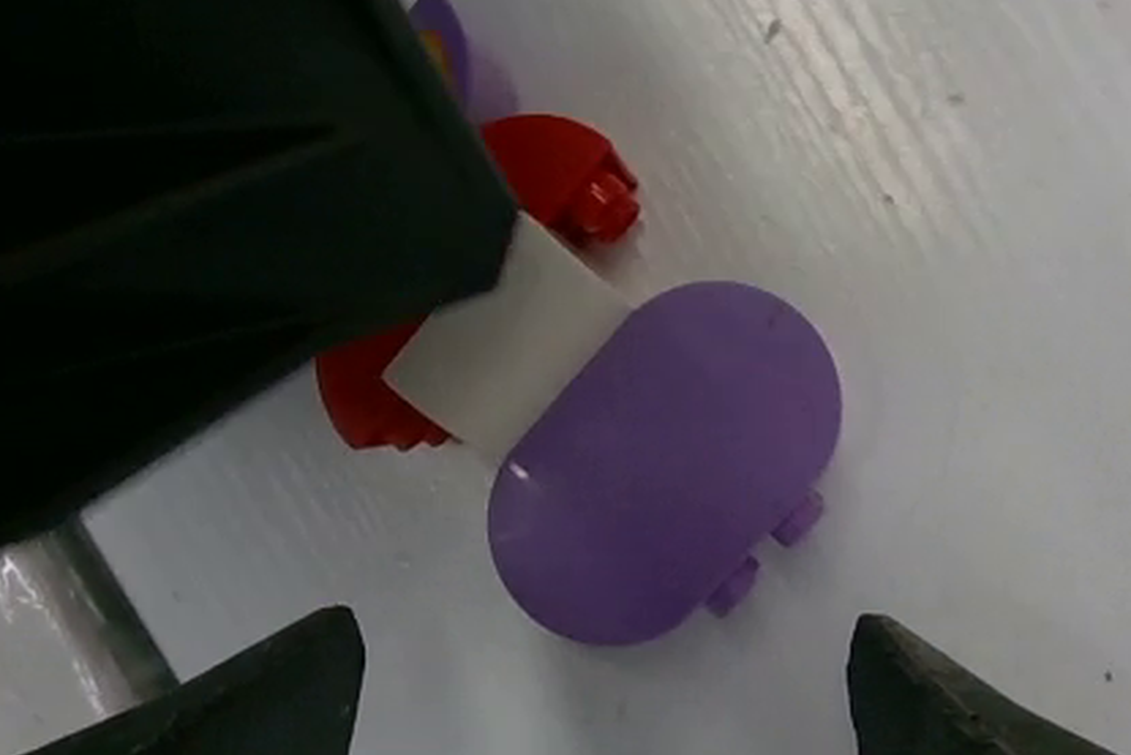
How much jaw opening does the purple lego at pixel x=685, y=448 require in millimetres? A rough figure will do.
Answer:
Approx. 38 millimetres
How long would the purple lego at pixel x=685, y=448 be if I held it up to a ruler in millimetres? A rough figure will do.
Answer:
Approx. 63 millimetres
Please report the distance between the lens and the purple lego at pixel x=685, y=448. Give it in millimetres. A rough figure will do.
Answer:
Approx. 165 millimetres
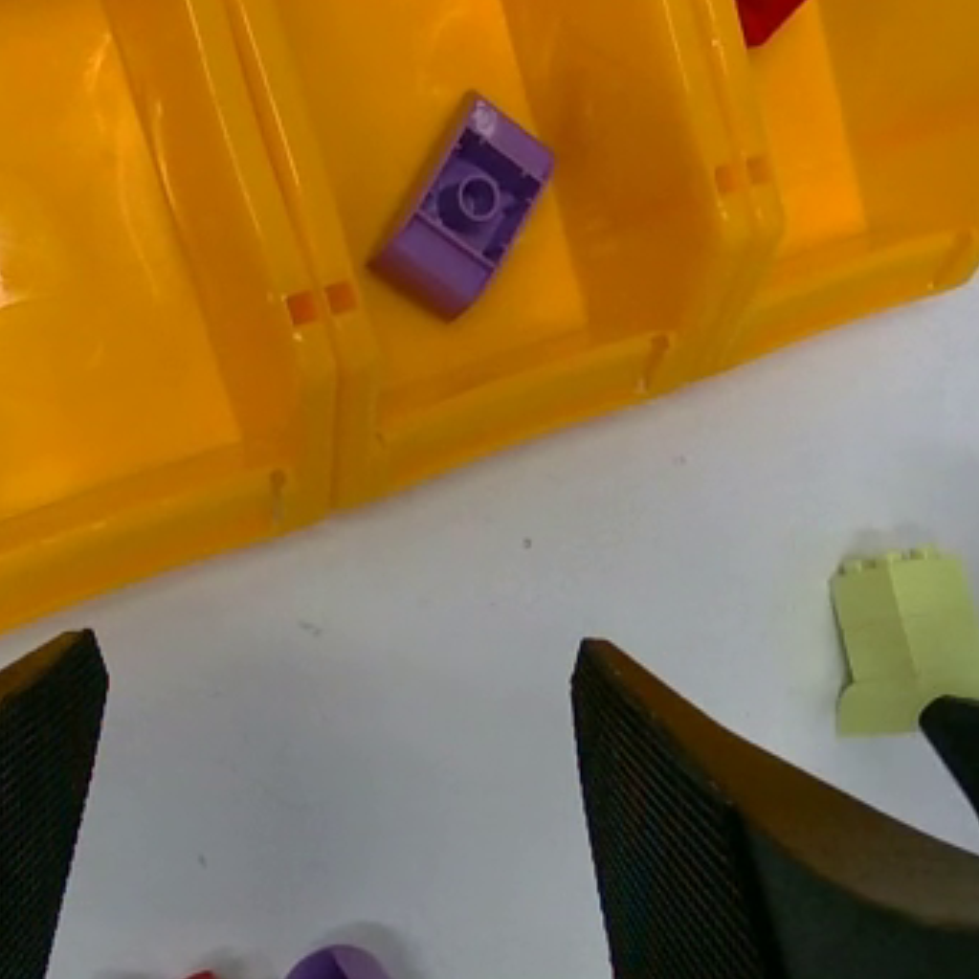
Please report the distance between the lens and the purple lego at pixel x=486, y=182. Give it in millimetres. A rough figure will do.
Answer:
Approx. 330 millimetres
